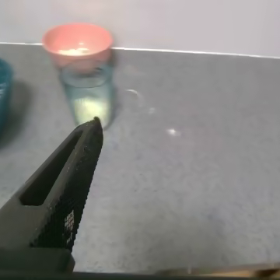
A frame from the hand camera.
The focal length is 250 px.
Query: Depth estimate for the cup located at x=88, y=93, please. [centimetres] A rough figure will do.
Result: approx. 41 cm
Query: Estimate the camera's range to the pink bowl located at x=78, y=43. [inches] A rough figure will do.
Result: approx. 25 in
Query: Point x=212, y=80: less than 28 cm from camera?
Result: no
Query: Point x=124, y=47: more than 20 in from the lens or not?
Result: yes
